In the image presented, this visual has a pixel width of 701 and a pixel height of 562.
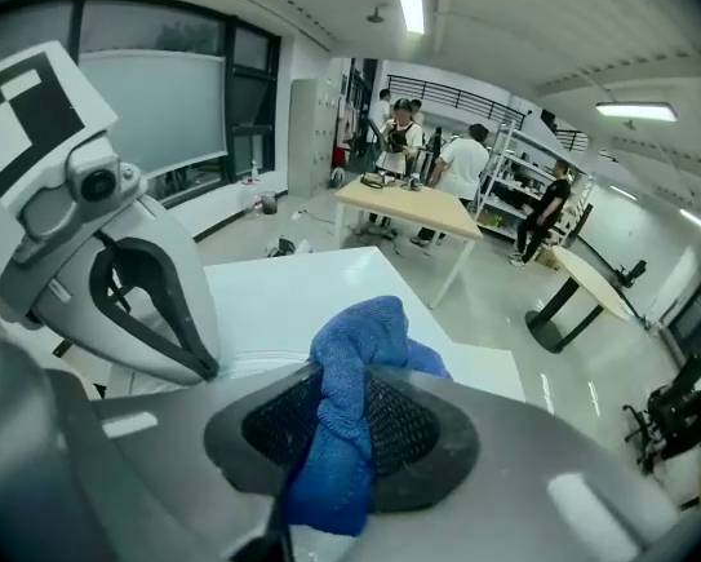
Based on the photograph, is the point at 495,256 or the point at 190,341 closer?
the point at 190,341

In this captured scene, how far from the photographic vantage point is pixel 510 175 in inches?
95.03

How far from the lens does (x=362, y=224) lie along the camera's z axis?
2.317m

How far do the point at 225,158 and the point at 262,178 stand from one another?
0.627 meters

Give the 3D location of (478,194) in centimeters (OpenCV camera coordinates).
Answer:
(212.9, -141.0, 269.7)

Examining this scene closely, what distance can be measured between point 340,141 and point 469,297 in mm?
3817

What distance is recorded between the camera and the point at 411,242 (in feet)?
7.624

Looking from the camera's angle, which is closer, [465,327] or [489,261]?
[465,327]

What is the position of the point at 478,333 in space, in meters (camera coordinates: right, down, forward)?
(1.071, 0.457, 1.444)

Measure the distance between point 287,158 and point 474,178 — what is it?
8.691ft

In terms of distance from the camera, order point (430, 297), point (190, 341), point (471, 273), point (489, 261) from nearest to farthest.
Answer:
point (190, 341) < point (430, 297) < point (471, 273) < point (489, 261)

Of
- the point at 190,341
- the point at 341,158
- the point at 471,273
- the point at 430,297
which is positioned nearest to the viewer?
the point at 190,341

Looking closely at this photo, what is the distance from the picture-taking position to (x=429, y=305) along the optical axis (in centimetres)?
156.6

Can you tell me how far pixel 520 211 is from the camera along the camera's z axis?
9.011 ft

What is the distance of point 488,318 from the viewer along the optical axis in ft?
5.194

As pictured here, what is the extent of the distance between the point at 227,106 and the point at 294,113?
0.989 m

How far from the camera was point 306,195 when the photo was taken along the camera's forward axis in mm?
2995

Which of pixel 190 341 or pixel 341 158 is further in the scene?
pixel 341 158

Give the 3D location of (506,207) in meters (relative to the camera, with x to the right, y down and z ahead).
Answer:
(2.717, -1.238, 2.689)

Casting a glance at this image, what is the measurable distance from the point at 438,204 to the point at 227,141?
248.3 cm

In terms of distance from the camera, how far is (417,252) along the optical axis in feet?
7.152

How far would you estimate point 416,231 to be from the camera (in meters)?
2.538

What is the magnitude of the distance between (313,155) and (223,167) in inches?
51.11
